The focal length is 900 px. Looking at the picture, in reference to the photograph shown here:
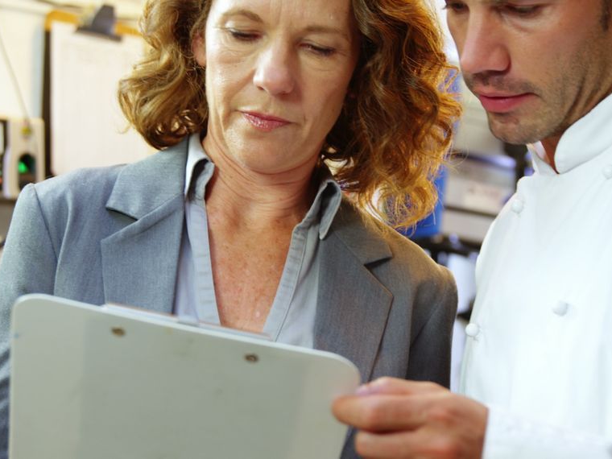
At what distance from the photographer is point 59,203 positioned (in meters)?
1.35

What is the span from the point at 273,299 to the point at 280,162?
22 centimetres

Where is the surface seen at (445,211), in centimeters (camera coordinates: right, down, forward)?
(67, -9, 427)

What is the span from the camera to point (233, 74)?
54.4 inches

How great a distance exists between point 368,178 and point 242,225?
31cm

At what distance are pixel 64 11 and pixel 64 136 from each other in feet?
1.33

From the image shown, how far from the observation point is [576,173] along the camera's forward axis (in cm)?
130

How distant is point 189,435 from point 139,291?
0.42m

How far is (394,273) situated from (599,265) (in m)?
0.41

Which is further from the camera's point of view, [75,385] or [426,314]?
[426,314]

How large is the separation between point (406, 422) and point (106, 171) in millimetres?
759

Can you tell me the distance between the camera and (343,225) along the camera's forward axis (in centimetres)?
155

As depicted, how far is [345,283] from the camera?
1463 mm

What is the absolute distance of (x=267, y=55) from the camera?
137 centimetres

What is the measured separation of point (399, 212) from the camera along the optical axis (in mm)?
1767

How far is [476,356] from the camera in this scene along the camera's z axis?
1.36 metres

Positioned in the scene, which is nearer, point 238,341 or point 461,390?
point 238,341

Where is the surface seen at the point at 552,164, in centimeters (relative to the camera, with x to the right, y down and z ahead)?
(39, -10, 140)

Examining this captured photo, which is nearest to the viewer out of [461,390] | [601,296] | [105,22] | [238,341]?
[238,341]

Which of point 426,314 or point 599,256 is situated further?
point 426,314

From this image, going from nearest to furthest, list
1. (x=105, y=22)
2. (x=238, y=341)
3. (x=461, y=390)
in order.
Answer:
(x=238, y=341), (x=461, y=390), (x=105, y=22)

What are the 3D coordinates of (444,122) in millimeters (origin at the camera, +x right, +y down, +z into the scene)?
(271, -208, 1748)

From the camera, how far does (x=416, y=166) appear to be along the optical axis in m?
1.71
